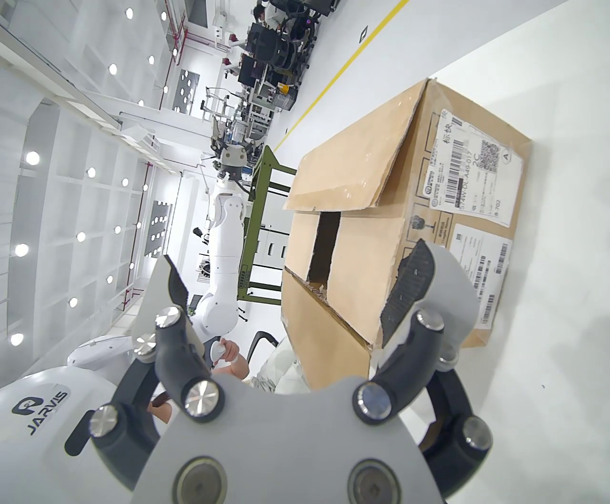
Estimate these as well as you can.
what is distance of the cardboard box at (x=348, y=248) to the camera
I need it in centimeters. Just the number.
26.4

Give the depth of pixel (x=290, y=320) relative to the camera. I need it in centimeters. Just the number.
41.4

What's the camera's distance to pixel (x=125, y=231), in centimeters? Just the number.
630.4

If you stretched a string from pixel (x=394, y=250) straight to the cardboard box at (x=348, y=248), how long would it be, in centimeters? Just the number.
7.7

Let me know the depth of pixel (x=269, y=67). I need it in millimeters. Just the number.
3697

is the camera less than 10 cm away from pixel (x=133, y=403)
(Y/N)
Y

